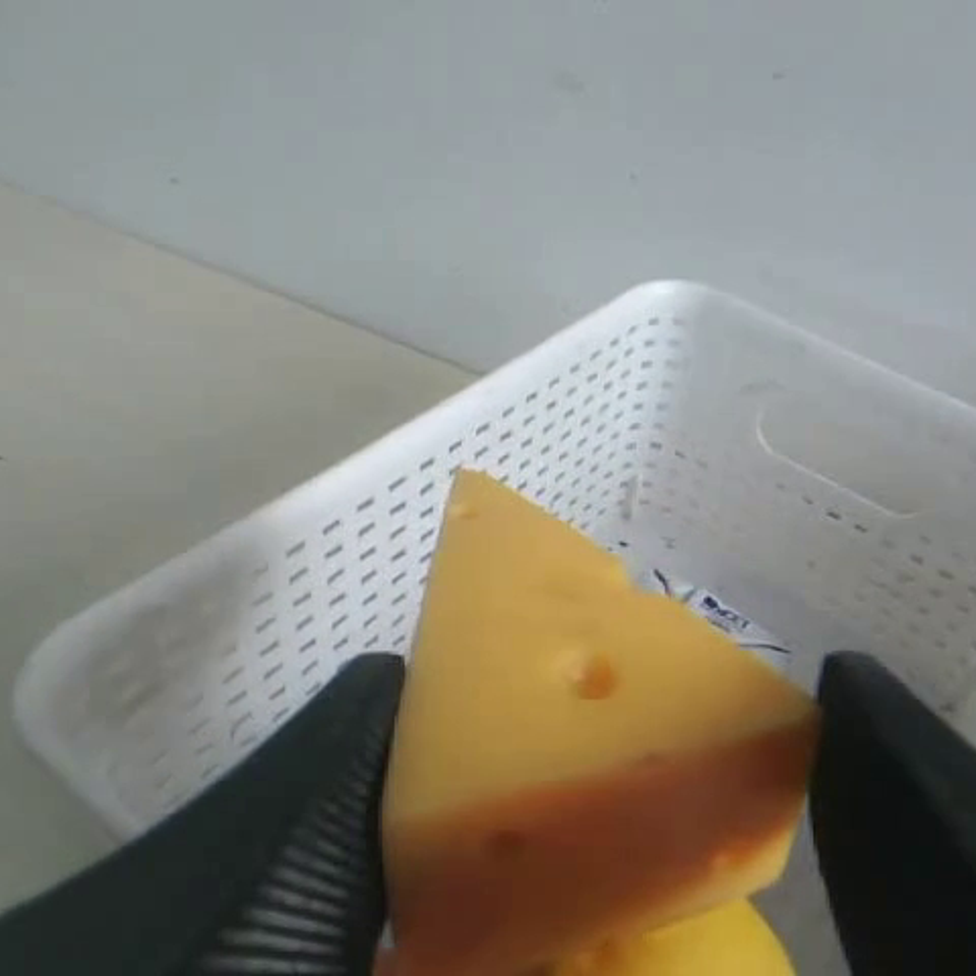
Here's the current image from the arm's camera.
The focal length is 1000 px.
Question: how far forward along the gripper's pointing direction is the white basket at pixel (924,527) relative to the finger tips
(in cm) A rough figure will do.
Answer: 16 centimetres

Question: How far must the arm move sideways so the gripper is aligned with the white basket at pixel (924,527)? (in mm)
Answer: 91 millimetres right

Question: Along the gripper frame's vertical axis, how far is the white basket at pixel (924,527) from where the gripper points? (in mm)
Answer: 49 millimetres down

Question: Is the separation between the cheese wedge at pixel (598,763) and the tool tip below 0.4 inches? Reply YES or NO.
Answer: NO

